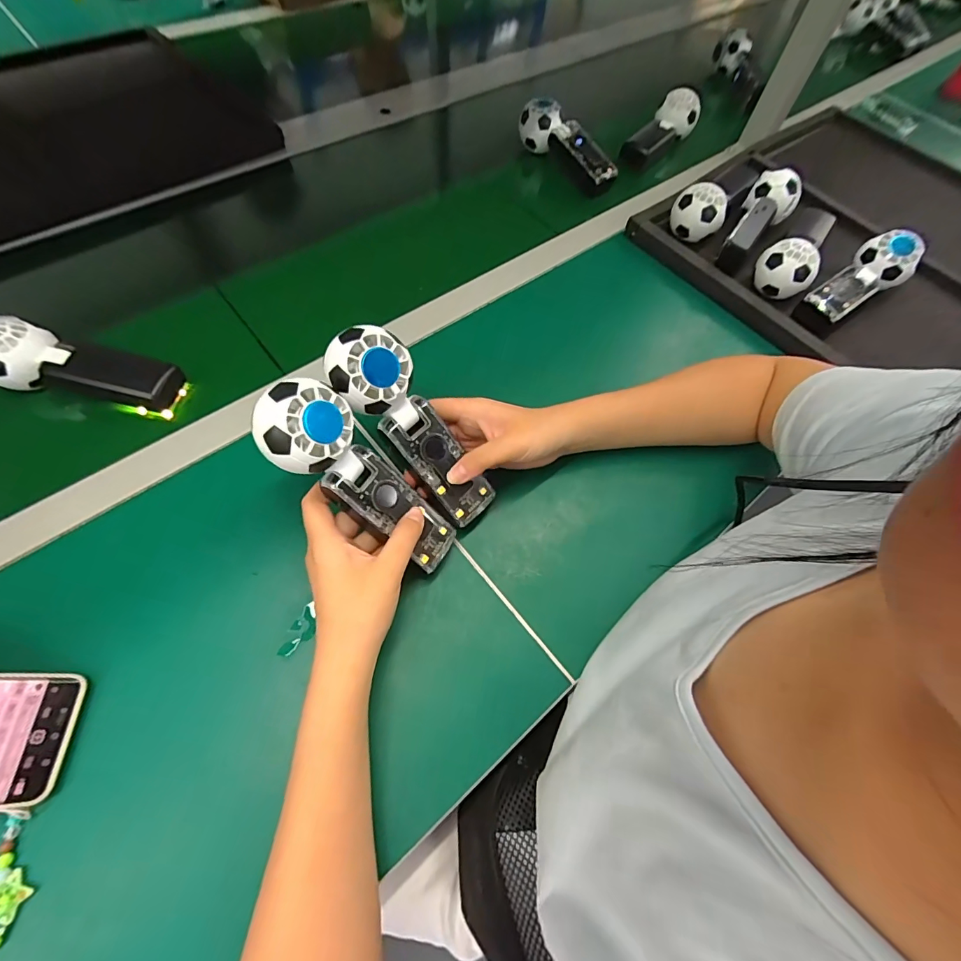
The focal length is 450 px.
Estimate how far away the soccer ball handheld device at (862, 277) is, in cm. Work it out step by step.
Endpoints: (797, 308), (917, 233)
Real size ~ 16.6 cm
Size in the image = sqrt((917 - 797)**2 + (308 - 233)**2) = 142 px
Distance = focal length * real size / size in the image = 450 * 16.6 / 142 = 52.6 cm
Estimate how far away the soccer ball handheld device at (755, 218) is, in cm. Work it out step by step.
Endpoints: (791, 168), (730, 275)
Real size ~ 15.3 cm
Size in the image = sqrt((791 - 730)**2 + (275 - 168)**2) = 123 px
Distance = focal length * real size / size in the image = 450 * 15.3 / 123 = 56.0 cm
